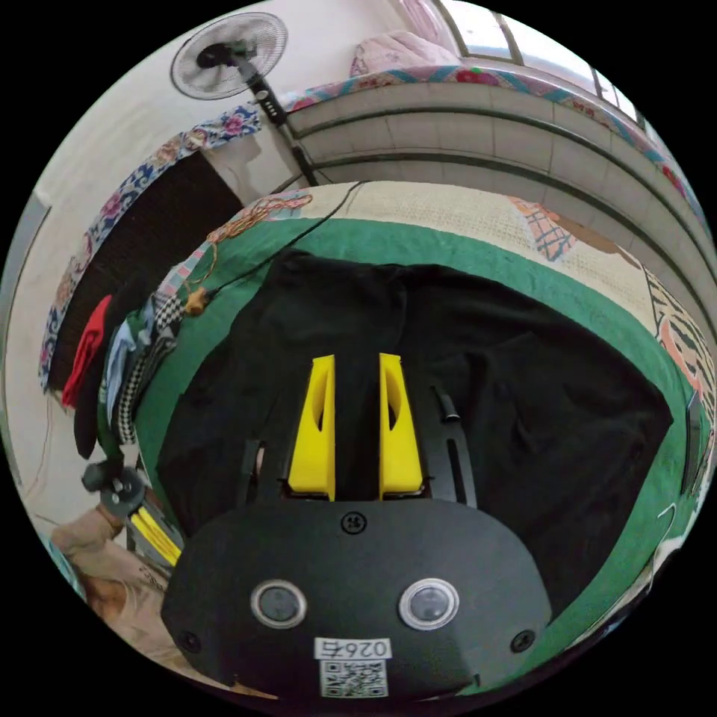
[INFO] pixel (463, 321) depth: 0.226 meters
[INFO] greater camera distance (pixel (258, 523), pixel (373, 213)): Pixel (373, 213)
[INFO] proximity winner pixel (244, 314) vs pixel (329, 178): Pixel (244, 314)
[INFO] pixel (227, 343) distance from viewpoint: 0.333 meters
